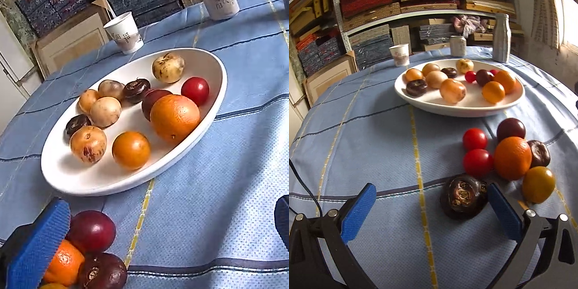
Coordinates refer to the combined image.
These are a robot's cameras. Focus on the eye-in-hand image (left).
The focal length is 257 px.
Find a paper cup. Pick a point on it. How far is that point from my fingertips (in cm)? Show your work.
Where the fingertips would meet: at (175, 197), depth ≈ 12.9 cm
Paper cup: at (126, 34), depth ≈ 53.9 cm
Forward = object depth - fingertip depth = 53.9 - 12.9 = 41.0 cm
Right of the fingertips ≈ -10.5 cm
Down from the fingertips ≈ -24.1 cm
Distance = √(forward² + right² + down²) = √(41.0² + (-10.5)² + (-24.1)²) = 48.7 cm
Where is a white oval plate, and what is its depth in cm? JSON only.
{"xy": [72, 180], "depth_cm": 27.1}
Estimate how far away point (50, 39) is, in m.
1.432
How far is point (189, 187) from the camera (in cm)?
22.2
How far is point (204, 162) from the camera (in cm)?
23.5
